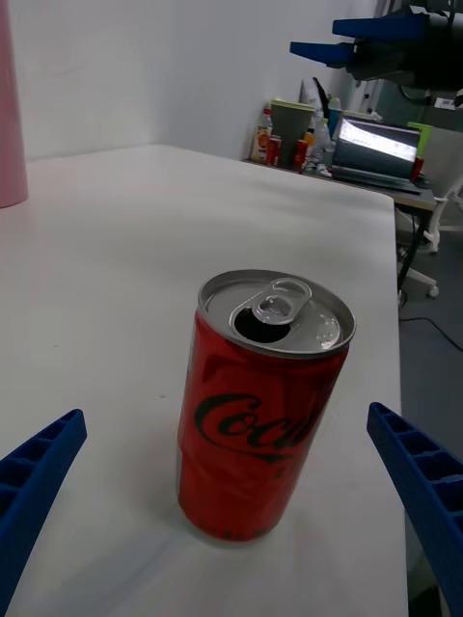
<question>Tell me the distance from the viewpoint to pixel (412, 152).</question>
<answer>174.4cm</answer>
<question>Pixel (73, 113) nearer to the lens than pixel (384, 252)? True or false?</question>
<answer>false</answer>
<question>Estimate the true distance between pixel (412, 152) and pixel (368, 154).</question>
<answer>19.1cm</answer>
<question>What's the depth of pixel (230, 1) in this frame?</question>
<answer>106.5cm</answer>
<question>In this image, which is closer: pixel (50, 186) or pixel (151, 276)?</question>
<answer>pixel (151, 276)</answer>
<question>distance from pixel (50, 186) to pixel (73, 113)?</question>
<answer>24.3cm</answer>
